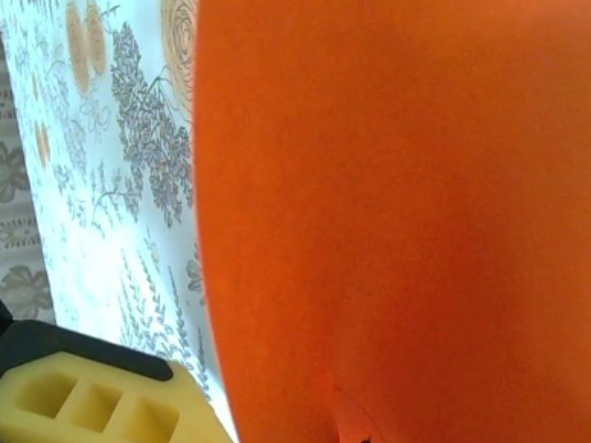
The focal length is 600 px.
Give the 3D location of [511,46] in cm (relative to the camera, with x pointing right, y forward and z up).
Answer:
(2.3, 6.2, 1.9)

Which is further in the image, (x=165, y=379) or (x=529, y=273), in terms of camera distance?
(x=165, y=379)

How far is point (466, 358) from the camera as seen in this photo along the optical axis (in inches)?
2.97

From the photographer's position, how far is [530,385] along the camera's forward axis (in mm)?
68

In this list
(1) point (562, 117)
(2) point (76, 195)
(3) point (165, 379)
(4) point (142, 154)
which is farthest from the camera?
(2) point (76, 195)

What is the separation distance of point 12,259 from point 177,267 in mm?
574

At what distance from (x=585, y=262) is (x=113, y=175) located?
0.228 meters

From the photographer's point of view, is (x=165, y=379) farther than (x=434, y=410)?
Yes

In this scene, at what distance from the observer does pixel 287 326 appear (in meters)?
0.067

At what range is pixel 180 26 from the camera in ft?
0.513

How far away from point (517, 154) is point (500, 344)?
0.93 inches

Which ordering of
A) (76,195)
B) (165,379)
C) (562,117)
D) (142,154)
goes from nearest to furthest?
(562,117) → (165,379) → (142,154) → (76,195)

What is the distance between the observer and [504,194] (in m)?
0.066

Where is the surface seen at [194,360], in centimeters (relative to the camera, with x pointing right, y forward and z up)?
(-3.4, 20.1, -4.7)

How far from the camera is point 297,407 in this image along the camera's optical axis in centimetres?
6.8

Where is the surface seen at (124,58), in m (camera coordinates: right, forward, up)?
(-0.058, 0.210, 0.055)

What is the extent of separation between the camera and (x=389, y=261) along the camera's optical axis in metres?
0.077

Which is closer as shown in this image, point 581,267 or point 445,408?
point 581,267

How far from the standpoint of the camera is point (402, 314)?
0.260 ft

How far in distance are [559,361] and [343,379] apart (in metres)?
0.033

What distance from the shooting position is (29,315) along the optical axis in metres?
0.715
